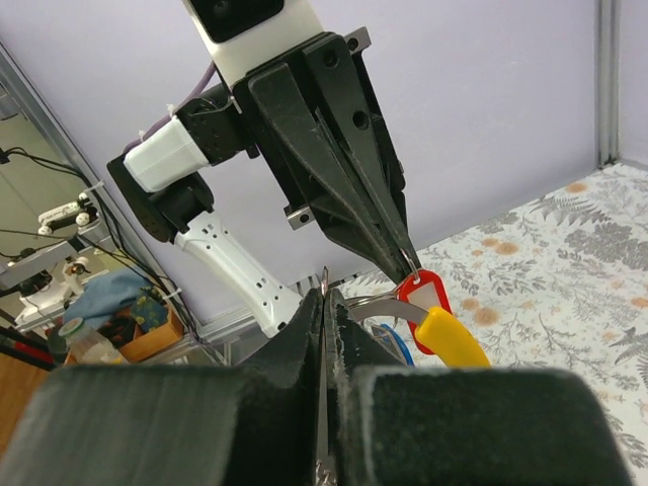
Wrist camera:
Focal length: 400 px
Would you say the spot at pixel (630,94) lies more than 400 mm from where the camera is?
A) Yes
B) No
A) Yes
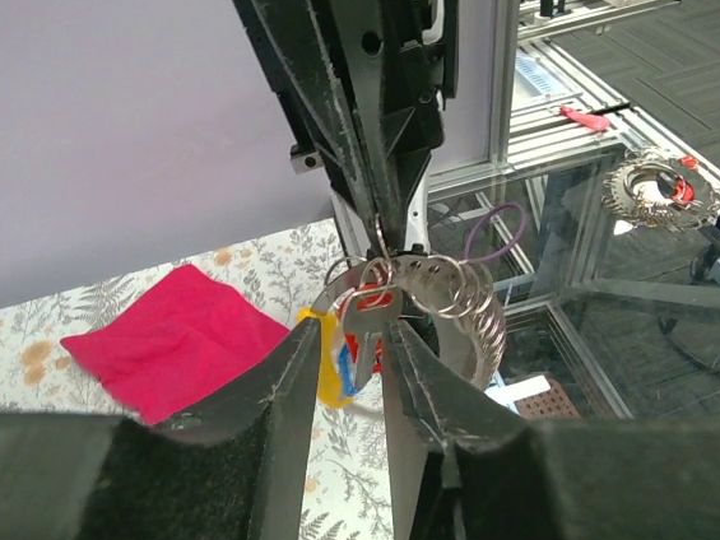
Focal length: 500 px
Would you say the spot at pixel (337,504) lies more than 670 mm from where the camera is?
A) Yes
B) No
B) No
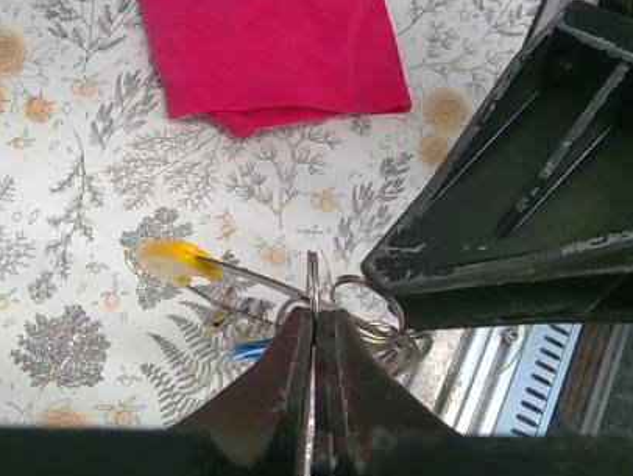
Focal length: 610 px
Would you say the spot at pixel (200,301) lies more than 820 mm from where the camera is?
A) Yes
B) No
B) No
